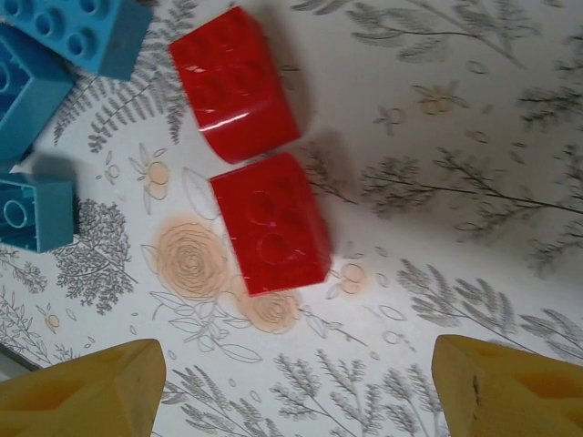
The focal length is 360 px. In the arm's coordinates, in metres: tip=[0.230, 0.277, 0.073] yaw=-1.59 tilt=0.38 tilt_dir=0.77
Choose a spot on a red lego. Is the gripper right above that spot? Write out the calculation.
Red lego: pixel (230, 77)
Spot straight below the gripper: (335, 277)
Offset right in the picture ≈ -0.034 m
Offset up in the picture ≈ 0.078 m
Picture right, in the arm's axes = (cos(yaw), sin(yaw)) = (cos(-1.59), sin(-1.59)) = (-0.019, -1.000)
Picture up, in the arm's axes = (-sin(yaw), cos(yaw)) = (1.000, -0.019)
Move = offset right · picture right + offset up · picture up = -0.034 · (-0.019, -1.000) + 0.078 · (1.000, -0.019) = (0.079, 0.033) m
New position = tip + move = (0.230, 0.277) + (0.079, 0.033) = (0.309, 0.310) m
Length of the move = √(0.079² + 0.033²) = 0.086 m
Lined up (within 0.02 m)? 0.086 ≥ 0.02, so no
